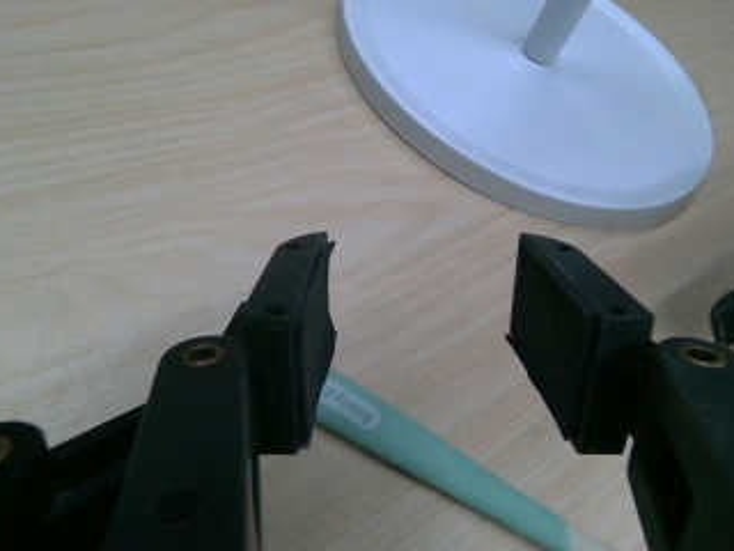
I'm trying to figure out if the surface at (613, 216) or the surface at (592, 359) is closer to the camera. Which? Return JSON.

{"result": "surface at (592, 359)"}

distance from the surface at (166, 464) to the surface at (613, 216) in cm? Return JSON.

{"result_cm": 20.7}

Depth estimate for the surface at (104, 33), please. I need it in cm. Return JSON.

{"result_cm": 20.2}

i need the depth for the surface at (200, 72)
I need it in cm. Return JSON.

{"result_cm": 20.4}

10 cm — is the surface at (668, 494) closer than that to the camera? Return JSON.

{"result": true}

What's farther from the viewpoint: the surface at (166, 464) or the surface at (186, 283)? Return JSON.

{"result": "surface at (186, 283)"}

Distance from the surface at (104, 33) to the surface at (592, 359) in cm? Return JSON.

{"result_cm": 21.9}

